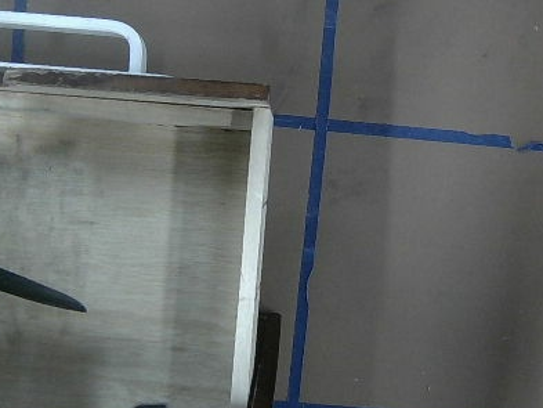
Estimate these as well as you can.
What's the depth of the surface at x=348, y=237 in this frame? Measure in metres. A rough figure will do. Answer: About 0.52 metres.
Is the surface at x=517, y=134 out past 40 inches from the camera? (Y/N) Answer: N.
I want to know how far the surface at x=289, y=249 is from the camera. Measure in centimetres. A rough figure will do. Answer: About 53 centimetres.
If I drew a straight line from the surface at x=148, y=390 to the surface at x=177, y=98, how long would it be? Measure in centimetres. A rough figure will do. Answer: About 20 centimetres.
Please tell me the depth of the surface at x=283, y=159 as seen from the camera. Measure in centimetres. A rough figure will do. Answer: About 52 centimetres.
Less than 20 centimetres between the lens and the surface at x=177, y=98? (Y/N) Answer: N.
